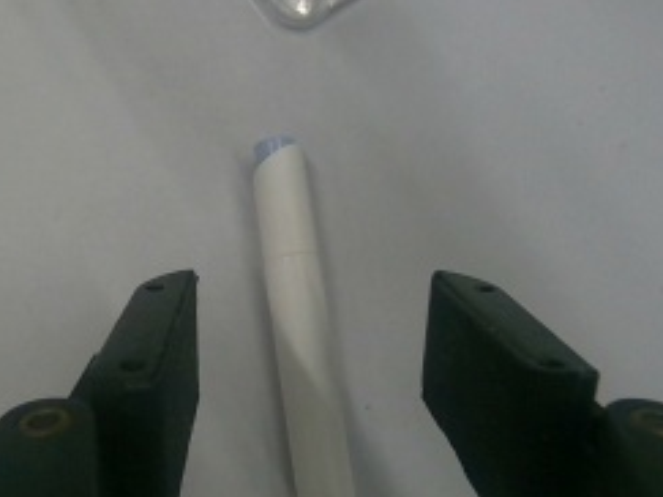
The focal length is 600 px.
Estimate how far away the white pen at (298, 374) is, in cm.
13.4
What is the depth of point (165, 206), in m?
0.15
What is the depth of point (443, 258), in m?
0.15
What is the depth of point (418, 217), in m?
0.15
